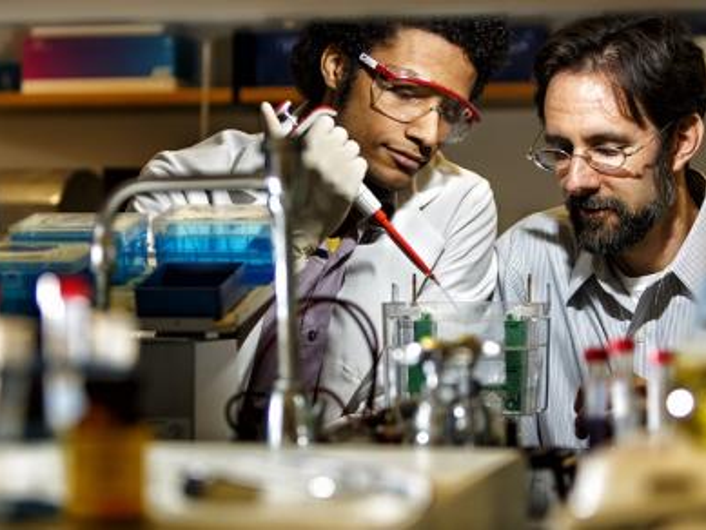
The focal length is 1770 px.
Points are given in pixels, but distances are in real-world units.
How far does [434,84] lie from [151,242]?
66 cm

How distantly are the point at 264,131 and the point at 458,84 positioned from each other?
326mm

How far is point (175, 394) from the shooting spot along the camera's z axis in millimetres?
2189

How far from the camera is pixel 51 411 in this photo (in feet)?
4.13

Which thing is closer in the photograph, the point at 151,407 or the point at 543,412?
the point at 151,407

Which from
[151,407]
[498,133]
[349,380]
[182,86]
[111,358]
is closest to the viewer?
[111,358]

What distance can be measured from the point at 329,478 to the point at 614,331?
173cm

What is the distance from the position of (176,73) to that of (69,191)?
337 millimetres

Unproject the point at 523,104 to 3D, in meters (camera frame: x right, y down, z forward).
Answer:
(0.31, -0.30, 3.26)

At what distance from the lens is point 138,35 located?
3.75 meters

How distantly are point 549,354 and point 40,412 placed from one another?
1.47 m

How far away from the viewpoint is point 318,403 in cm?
208

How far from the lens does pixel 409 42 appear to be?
277 centimetres

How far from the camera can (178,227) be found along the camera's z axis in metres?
2.35

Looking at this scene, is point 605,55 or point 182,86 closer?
point 605,55

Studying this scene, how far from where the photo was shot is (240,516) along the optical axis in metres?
1.19

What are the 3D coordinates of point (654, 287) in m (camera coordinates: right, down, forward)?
(0.51, 0.04, 2.99)

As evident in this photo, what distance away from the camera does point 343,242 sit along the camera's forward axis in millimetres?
2703

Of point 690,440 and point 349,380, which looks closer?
point 690,440

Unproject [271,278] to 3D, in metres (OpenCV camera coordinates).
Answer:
(-0.11, 0.02, 2.32)

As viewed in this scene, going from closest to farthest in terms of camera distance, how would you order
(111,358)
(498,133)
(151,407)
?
(111,358)
(151,407)
(498,133)

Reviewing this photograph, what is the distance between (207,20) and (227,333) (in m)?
0.38

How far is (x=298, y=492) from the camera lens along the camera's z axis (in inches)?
51.0
